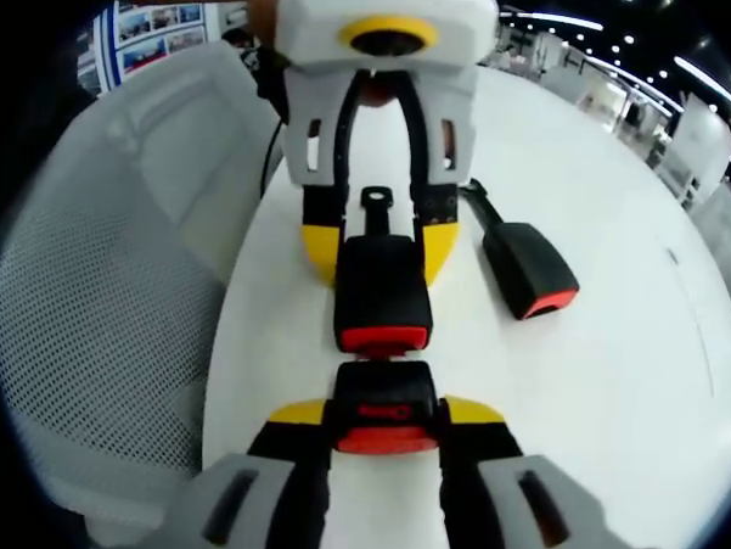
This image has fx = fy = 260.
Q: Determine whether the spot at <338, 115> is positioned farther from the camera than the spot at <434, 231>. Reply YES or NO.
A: NO.
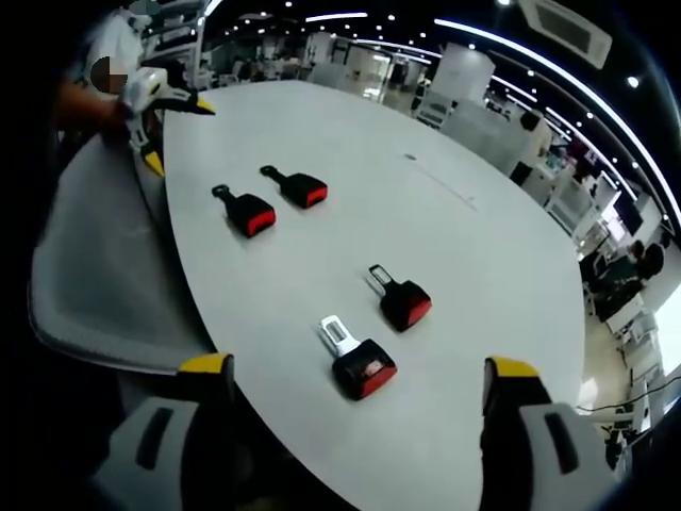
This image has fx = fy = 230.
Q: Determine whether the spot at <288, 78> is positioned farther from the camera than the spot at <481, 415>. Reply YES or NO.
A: YES.
